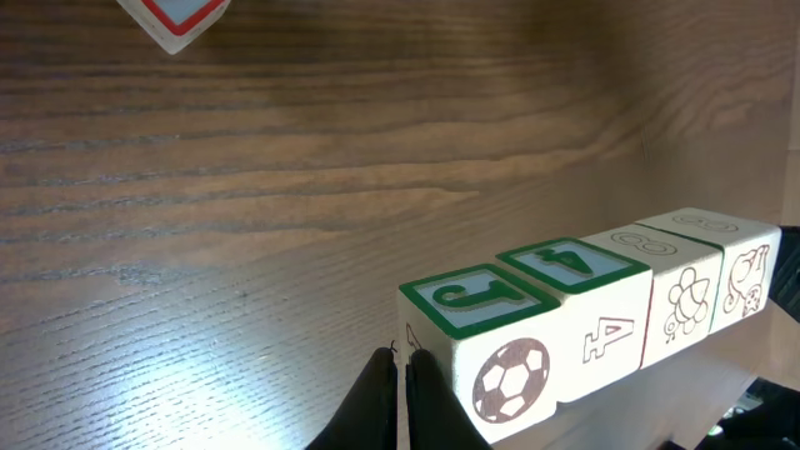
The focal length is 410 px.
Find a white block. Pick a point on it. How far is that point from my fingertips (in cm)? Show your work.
Where the fingertips would meet: pixel (398, 369), depth ≈ 9.5 cm
White block: pixel (684, 261), depth ≈ 11.1 cm
Ahead = object depth − fingertip depth = 11.1 − 9.5 = 1.6 cm
Right of the fingertips ≈ 7.8 cm
Down from the fingertips ≈ -2.4 cm
Straight-line distance = √(ahead² + right² + down²) = √(1.6² + 7.8² + (-2.4)²) = 8.3 cm
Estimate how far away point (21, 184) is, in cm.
15.1
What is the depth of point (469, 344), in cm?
8.3
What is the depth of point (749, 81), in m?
0.505
